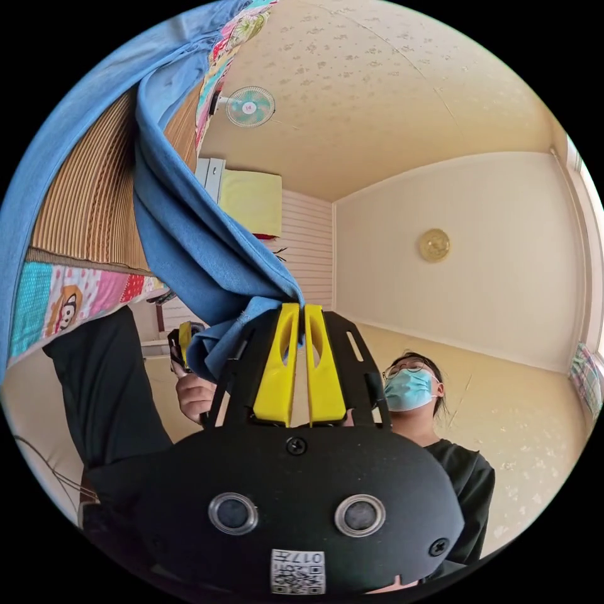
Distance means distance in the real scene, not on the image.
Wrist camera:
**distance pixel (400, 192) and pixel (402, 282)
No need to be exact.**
1.3 metres.

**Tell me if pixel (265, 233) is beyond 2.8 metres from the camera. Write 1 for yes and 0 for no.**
0

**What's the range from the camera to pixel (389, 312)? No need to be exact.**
2.6 metres.

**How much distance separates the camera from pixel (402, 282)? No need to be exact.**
2.3 metres.

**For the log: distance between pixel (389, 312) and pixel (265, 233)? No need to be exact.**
2.1 metres.

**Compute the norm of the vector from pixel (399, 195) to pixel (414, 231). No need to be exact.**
0.6 metres.

